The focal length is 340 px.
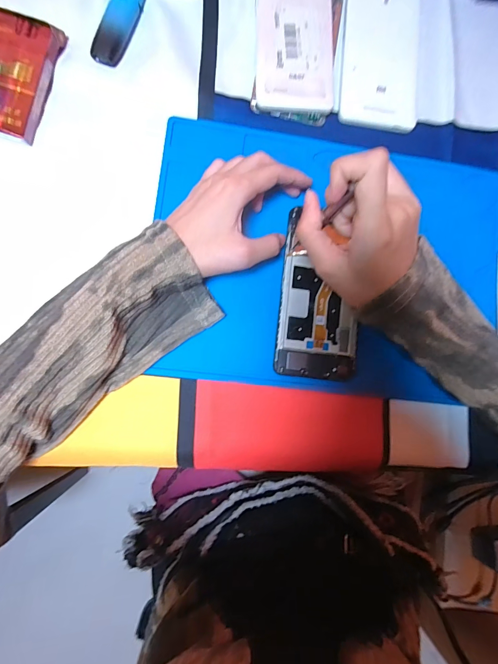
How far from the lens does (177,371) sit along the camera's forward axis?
28.6cm

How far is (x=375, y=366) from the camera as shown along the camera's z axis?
0.298 meters

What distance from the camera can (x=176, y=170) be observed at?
0.305 metres

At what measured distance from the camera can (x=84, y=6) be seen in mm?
314

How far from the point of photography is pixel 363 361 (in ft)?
0.975

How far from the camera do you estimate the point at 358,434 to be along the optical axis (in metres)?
0.298

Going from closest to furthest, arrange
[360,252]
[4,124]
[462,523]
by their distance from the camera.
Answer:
[360,252], [4,124], [462,523]

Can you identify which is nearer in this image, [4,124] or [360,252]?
[360,252]

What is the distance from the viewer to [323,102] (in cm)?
31.2

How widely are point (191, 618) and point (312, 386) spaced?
0.245 metres

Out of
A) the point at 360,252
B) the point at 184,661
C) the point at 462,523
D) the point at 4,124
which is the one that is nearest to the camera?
the point at 360,252

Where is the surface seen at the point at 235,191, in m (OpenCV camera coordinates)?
(-0.009, -0.101, 0.249)

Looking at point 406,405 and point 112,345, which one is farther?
point 406,405

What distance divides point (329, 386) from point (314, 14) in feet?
1.125

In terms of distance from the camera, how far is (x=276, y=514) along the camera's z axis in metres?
0.372

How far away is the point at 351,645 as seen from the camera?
25.6 cm

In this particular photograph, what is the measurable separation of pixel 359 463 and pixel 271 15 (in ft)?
1.365

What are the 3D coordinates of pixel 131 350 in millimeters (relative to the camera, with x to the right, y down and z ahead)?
(-93, 15, 274)

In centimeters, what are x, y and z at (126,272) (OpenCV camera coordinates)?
(-8.4, -4.1, 24.0)

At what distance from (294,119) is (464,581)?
2.534ft

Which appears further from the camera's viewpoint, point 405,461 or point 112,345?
point 405,461

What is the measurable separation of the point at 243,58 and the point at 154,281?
0.769 feet

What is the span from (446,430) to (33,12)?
520 mm
